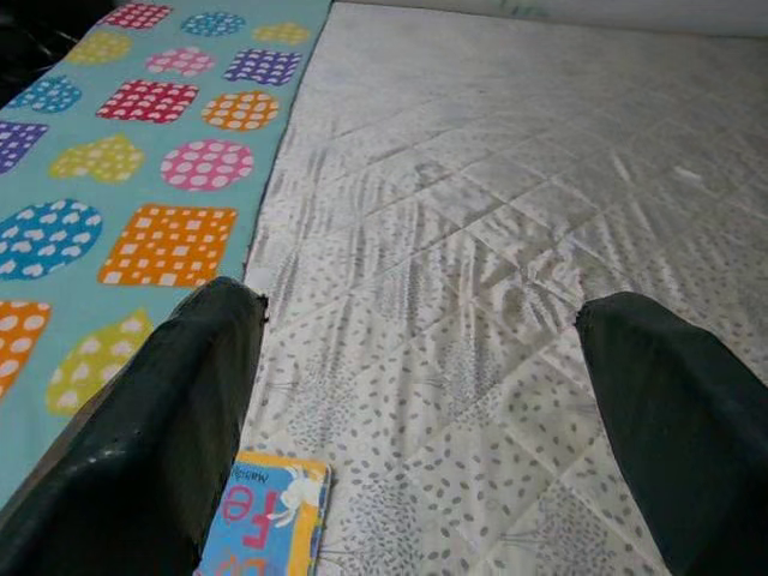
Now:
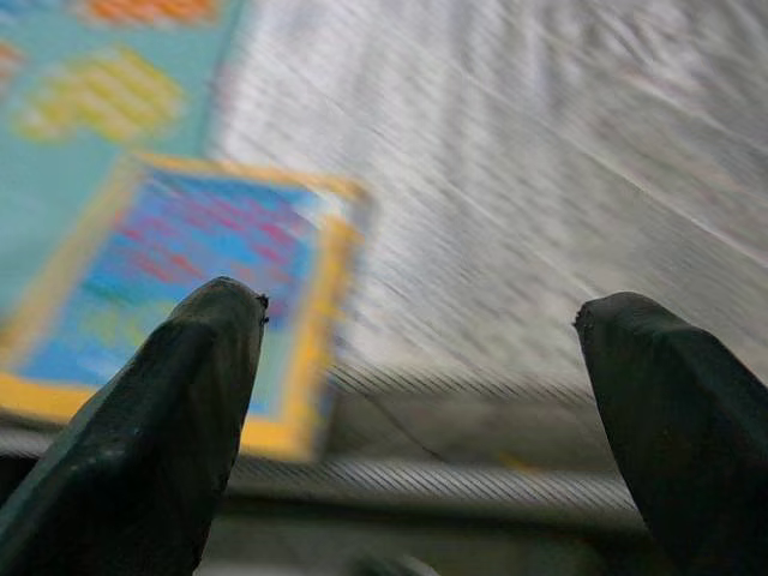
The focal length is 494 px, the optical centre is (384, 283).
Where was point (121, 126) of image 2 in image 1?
hidden
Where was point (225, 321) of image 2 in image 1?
on the gripper
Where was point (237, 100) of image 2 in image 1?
hidden
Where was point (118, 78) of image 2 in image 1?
hidden
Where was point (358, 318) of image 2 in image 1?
out of view
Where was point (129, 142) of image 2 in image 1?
hidden
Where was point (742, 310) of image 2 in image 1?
out of view
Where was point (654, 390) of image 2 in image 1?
on the gripper
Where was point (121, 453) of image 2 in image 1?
on the gripper
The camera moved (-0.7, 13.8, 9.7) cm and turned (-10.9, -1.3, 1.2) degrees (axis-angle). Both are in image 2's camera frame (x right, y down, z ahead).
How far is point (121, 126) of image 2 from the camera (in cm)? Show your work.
Match in image 1: hidden, so can't triangulate
Depth ≈ 36.1 cm
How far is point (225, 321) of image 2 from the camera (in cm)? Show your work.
Match in image 1: it moves with the camera, so can't triangulate
Depth ≈ 7.9 cm
